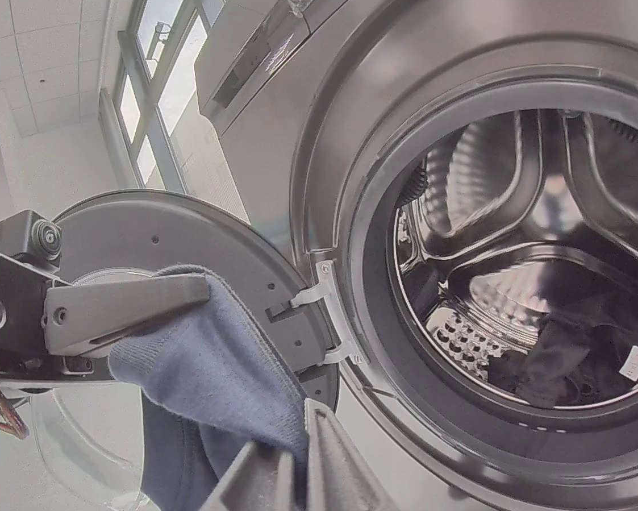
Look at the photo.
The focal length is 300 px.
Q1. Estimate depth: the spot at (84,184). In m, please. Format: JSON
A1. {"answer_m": 3.061}

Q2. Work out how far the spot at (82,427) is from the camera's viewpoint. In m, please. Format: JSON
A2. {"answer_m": 0.292}

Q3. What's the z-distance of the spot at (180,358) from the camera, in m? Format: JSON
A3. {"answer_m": 0.097}

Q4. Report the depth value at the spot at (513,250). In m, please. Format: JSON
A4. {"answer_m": 0.422}

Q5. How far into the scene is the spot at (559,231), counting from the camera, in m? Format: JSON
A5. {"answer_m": 0.354}

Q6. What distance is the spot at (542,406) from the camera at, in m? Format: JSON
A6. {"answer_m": 0.247}

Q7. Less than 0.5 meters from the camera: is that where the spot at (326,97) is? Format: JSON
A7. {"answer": true}

